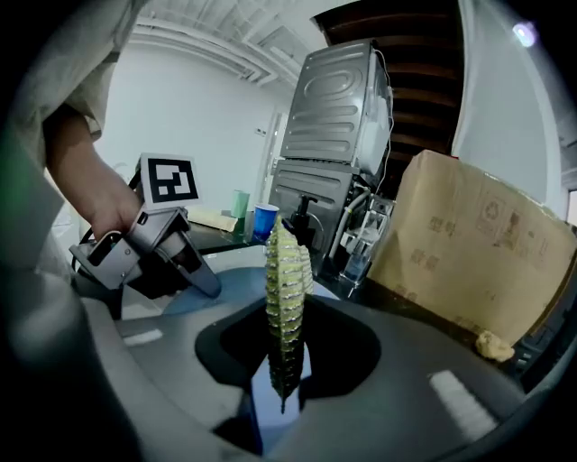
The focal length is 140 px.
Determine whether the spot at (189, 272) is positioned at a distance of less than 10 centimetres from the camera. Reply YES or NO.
NO.

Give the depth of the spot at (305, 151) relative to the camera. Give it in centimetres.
66.4

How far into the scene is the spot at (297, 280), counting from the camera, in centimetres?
8.3

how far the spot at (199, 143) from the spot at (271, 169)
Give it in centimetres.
127.2

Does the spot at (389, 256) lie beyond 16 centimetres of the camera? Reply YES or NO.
YES.

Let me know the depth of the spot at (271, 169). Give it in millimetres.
2387

